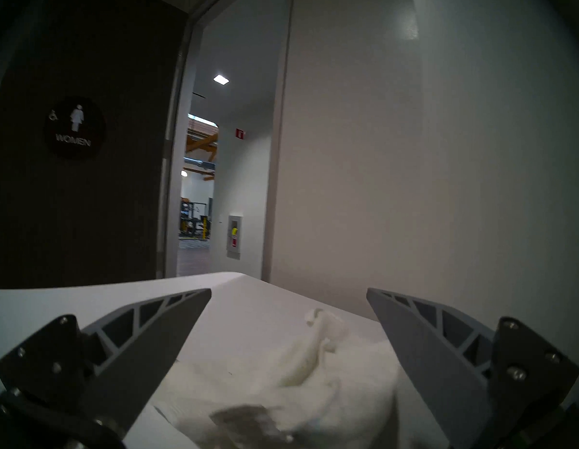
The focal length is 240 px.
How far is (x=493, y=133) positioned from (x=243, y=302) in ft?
1.337

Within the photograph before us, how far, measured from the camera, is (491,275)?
0.143 meters

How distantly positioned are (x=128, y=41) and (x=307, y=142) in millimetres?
1232

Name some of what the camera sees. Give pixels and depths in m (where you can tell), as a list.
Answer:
- open doorway [198, 188]: 5.134 m
- white tabletop [247, 309]: 0.384 m
- off-white cloth [314, 382]

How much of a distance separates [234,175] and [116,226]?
8.208 ft

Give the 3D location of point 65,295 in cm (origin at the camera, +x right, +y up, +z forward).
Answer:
(-37.5, -11.8, 32.4)

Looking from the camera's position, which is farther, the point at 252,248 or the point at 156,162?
the point at 252,248

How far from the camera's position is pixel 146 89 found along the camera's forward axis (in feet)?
3.699

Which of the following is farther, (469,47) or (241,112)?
(241,112)

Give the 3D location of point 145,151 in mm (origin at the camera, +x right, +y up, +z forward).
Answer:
(-765, 388, 1170)

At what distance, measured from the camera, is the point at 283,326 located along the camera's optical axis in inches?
13.25

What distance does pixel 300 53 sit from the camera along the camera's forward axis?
2.040ft

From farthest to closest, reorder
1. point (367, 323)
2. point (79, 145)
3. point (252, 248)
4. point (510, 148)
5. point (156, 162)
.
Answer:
1. point (252, 248)
2. point (156, 162)
3. point (79, 145)
4. point (367, 323)
5. point (510, 148)

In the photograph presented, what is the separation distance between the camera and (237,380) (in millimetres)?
200

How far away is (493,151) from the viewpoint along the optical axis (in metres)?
0.145

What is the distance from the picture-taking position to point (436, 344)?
2.54 inches

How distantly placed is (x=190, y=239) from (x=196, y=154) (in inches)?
73.28

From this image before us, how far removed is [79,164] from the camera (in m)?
0.917
